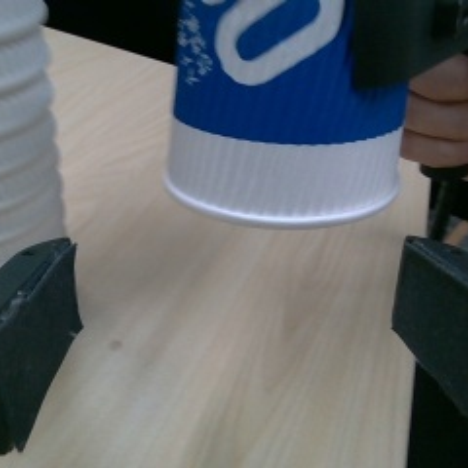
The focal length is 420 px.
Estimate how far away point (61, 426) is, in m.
0.190
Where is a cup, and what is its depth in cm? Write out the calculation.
Pixel: (281, 160)
Opposite edges: (176, 102), (400, 121)
Size in the image = sqrt((400 - 176)^2 + (121 - 102)^2) = 225 px
Physical size: about 6.3 cm
Distance from the camera = focal length * physical size / size in the image = 420 * 6.3 / 225 = 11.8 cm
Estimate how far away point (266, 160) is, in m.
0.114
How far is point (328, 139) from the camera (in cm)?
11.1
